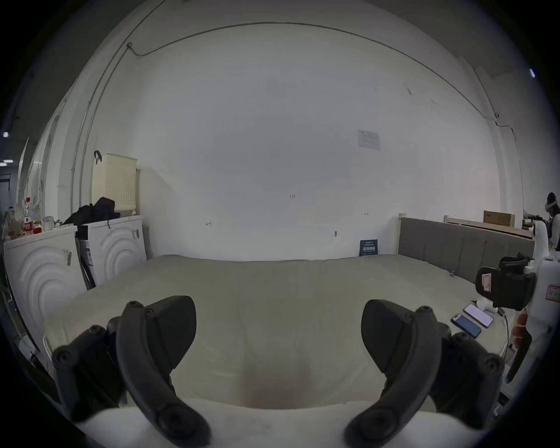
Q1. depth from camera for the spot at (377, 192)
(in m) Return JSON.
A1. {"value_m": 1.226}

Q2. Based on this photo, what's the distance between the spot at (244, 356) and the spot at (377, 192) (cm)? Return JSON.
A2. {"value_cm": 141.3}

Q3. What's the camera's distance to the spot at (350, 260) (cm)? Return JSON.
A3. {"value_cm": 113.5}

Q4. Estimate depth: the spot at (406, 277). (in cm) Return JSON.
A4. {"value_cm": 72.4}

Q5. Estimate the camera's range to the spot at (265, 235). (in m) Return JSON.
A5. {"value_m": 1.229}

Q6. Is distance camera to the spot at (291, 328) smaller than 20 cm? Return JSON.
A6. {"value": false}

